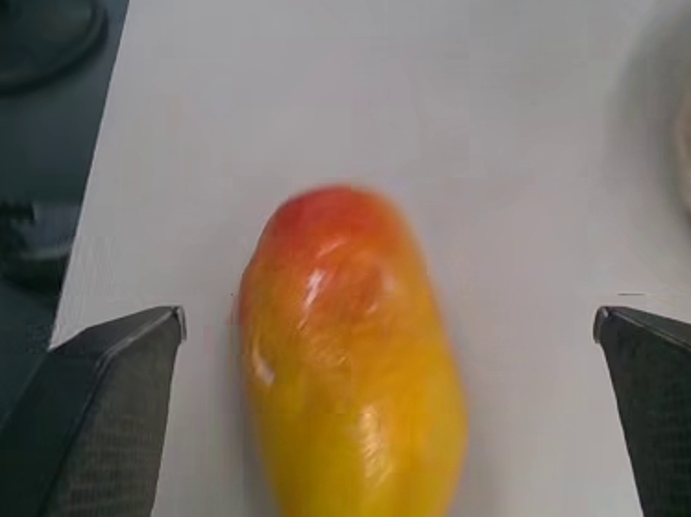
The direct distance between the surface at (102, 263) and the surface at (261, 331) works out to 3.7 in.
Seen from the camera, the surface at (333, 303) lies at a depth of 7.2 in.
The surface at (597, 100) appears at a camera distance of 12.2 in.
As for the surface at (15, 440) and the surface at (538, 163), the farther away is the surface at (538, 163).
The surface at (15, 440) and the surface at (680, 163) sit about 10.4 in from each other.
